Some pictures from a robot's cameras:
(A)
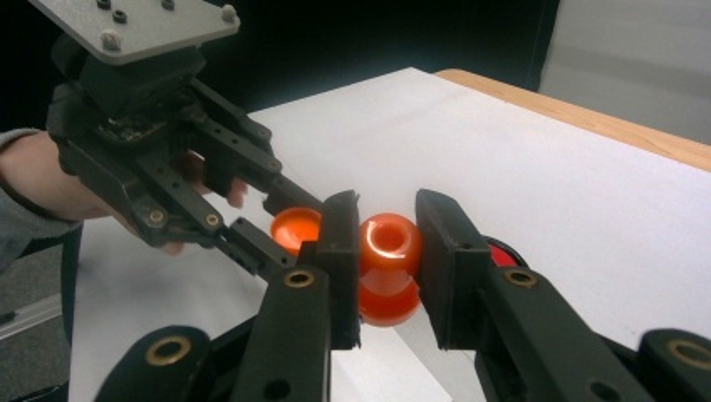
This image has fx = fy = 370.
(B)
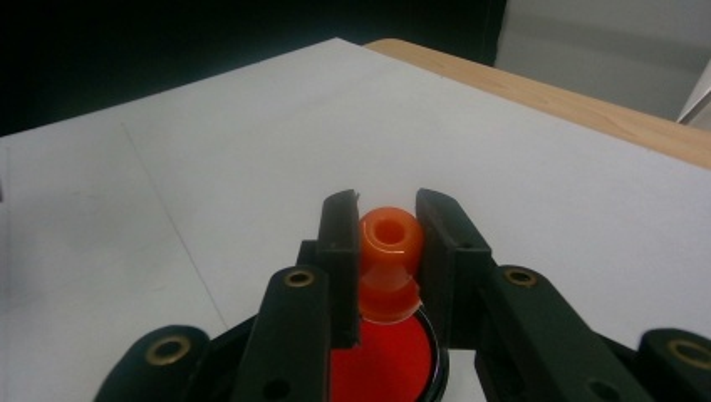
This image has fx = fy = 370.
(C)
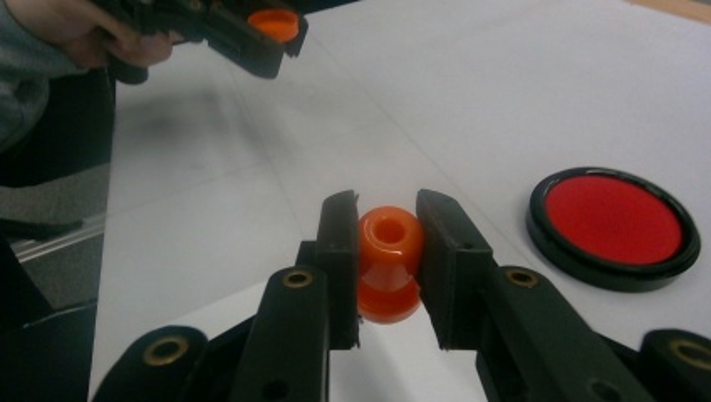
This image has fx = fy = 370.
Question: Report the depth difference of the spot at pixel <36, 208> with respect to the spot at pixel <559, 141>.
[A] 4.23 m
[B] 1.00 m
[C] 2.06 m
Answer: B

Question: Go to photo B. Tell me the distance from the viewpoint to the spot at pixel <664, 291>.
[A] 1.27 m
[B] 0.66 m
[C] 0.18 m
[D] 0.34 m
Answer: C

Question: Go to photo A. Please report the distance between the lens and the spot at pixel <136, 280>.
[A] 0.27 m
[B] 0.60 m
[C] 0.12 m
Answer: A

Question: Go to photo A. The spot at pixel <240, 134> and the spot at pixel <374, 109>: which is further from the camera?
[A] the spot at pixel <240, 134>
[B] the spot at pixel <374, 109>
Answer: B

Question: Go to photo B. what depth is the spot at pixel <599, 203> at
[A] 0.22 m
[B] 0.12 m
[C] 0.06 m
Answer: A

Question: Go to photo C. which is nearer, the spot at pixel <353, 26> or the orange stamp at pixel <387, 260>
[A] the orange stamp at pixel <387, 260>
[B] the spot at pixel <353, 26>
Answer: A

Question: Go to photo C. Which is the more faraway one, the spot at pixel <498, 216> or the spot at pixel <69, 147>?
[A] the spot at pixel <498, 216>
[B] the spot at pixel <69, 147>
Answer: B

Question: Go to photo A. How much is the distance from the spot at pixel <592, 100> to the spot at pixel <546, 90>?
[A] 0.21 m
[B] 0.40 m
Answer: A

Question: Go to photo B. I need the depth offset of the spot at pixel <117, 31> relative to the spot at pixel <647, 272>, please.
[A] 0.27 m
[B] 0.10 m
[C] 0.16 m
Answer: A

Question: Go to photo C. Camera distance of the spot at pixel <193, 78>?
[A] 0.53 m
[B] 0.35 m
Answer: B

